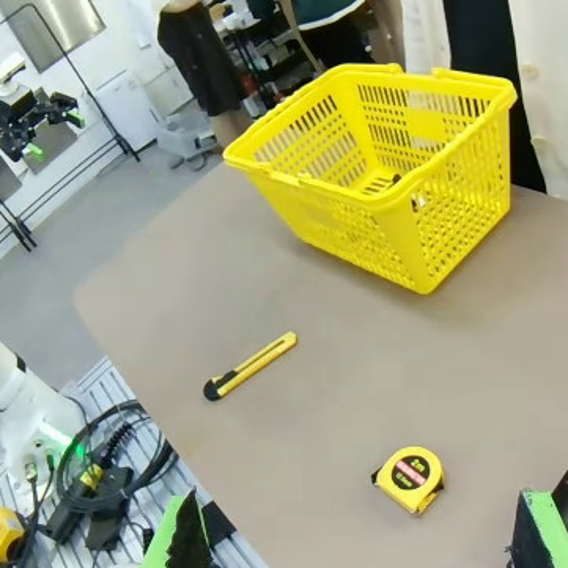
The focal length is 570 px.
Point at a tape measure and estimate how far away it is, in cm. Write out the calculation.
Pixel: (409, 477)
Edge pixels: (394, 498), (431, 452)
Size in pixels = √((431 − 394)² + (498 − 452)²) = 59 px
Physical size ≈ 5.8 cm
Distance from the camera = focal length × physical size ÷ size in pixels = 570 × 5.8 ÷ 59 = 56.0 cm
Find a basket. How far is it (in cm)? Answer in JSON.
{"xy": [381, 162], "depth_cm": 91.1}
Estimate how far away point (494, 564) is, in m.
0.468
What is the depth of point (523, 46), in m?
0.661
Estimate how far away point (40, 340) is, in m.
2.809
